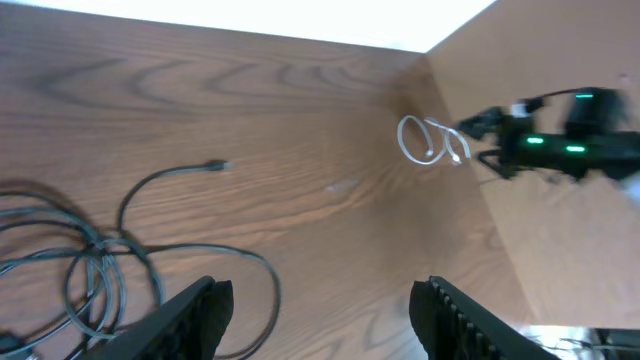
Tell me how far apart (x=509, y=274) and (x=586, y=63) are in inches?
21.08

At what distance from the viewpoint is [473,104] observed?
0.88 metres

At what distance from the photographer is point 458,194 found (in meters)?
0.83

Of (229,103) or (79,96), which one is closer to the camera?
(79,96)

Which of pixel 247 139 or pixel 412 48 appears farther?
pixel 412 48

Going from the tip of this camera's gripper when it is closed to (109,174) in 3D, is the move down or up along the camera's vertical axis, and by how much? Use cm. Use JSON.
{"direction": "up", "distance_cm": 4.1}

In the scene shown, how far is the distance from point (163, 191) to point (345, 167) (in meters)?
0.32

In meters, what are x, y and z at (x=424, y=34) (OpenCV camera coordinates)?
(0.265, -0.380, 0.841)

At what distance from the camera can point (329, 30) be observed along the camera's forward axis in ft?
2.17

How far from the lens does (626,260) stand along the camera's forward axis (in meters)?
0.70

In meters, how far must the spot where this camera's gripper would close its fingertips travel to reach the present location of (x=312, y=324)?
0.42

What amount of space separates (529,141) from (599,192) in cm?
36.1

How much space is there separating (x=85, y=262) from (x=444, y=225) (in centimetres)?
67.2

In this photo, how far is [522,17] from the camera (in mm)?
761

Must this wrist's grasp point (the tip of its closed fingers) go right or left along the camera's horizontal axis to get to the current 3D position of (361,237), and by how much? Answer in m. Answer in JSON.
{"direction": "right", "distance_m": 0.071}

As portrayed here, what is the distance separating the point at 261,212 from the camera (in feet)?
1.56

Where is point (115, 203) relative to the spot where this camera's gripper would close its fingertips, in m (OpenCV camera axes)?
(-0.236, -0.007, 0.273)

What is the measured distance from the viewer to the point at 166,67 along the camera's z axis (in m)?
0.46

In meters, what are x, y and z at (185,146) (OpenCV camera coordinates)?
(-0.185, -0.046, 0.438)

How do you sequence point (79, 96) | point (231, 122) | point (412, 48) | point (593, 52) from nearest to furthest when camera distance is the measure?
point (79, 96) → point (231, 122) → point (593, 52) → point (412, 48)

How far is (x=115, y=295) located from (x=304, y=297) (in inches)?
9.50

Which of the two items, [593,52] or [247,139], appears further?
[593,52]

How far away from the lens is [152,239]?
380 millimetres

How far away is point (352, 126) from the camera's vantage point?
65.9 cm

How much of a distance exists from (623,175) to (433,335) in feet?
1.57

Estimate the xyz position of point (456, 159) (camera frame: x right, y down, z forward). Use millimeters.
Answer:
(362, -57, 876)

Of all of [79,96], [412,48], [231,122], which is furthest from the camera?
[412,48]
